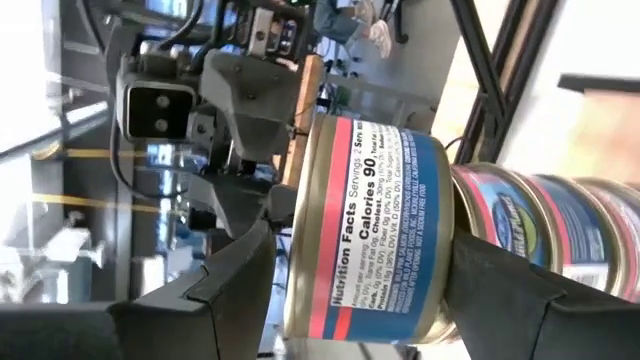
[request] fingers to the red-and-blue-labelled tin at x=505, y=219 how far
Measure in millimetres.
[reply] 59
